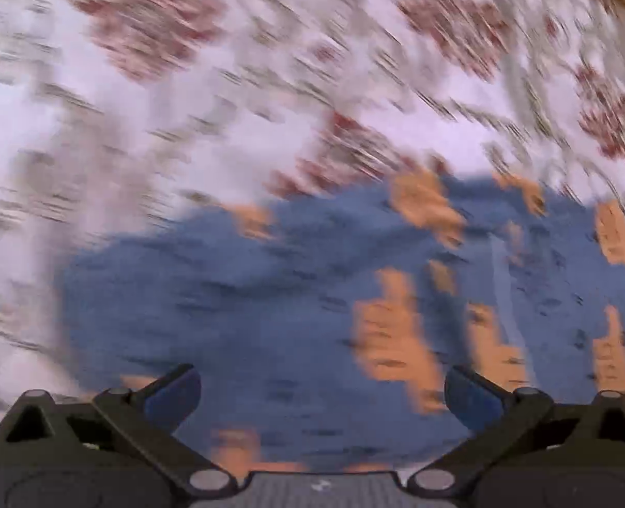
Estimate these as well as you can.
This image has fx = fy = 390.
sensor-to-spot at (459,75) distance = 38.4 cm.
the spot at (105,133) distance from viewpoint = 25.3 cm.
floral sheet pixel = (153,113)
